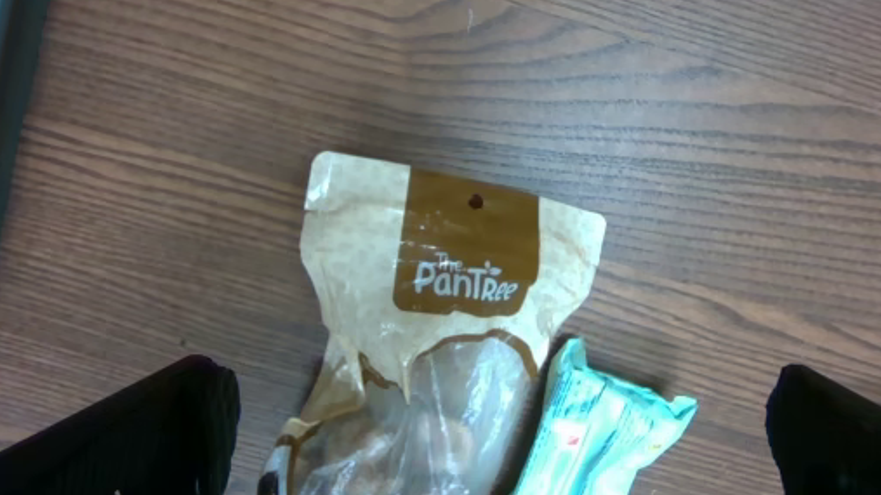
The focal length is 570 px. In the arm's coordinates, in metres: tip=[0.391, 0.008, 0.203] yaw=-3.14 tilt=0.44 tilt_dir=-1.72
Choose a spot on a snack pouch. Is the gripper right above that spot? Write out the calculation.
Snack pouch: pixel (450, 259)
Where the gripper would land: (468, 259)
Gap right in the picture ≈ -0.008 m
Gap up in the picture ≈ 0.000 m
Picture right, in the arm's axes = (cos(yaw), sin(yaw)) = (cos(-3.14), sin(-3.14)) = (-1.000, -0.002)
Picture up, in the arm's axes = (-sin(yaw), cos(yaw)) = (0.002, -1.000)
Move = gap right × picture right + gap up × picture up = -0.008 × (-1.000, -0.002) + 0.000 × (0.002, -1.000) = (0.008, 0.000) m
Target = tip + move = (0.391, 0.008) + (0.008, 0.000) = (0.399, 0.008) m
Distance to move = √(0.008² + 0.000²) = 0.008 m
Lined up (within 0.02 m)? 0.008 < 0.02, so yes
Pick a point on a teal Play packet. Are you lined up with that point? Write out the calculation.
Teal Play packet: pixel (612, 424)
Where the gripper would land: (468, 259)
Gap right in the picture ≈ 0.072 m
Gap up in the picture ≈ -0.084 m
Picture right, in the arm's axes = (cos(yaw), sin(yaw)) = (cos(-3.14), sin(-3.14)) = (-1.000, -0.002)
Picture up, in the arm's axes = (-sin(yaw), cos(yaw)) = (0.002, -1.000)
Move = gap right × picture right + gap up × picture up = 0.072 × (-1.000, -0.002) + (-0.084) × (0.002, -1.000) = (-0.072, 0.084) m
Target = tip + move = (0.391, 0.008) + (-0.072, 0.084) = (0.319, 0.092) m
Distance to move = √((-0.072)² + 0.084²) = 0.111 m
Lined up (within 0.02 m)? 0.111 ≥ 0.02, so no
